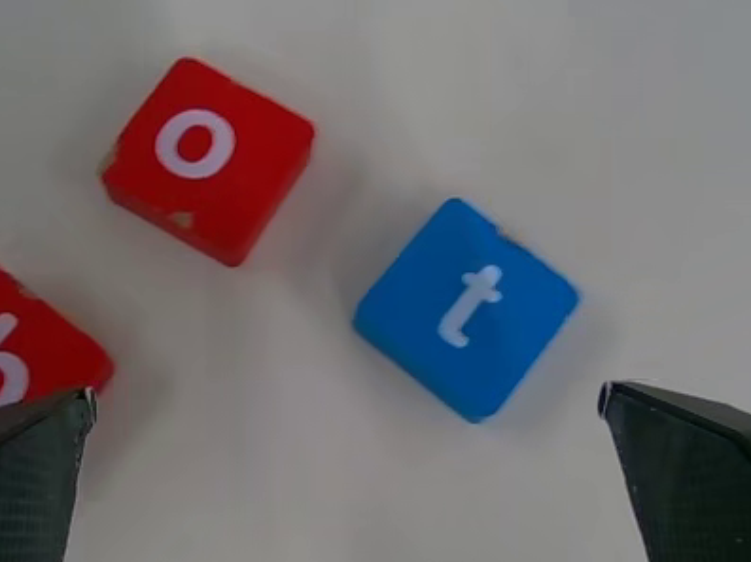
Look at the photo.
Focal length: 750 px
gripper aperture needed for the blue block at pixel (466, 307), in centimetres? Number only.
3.4

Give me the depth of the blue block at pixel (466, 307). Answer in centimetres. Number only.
14.9

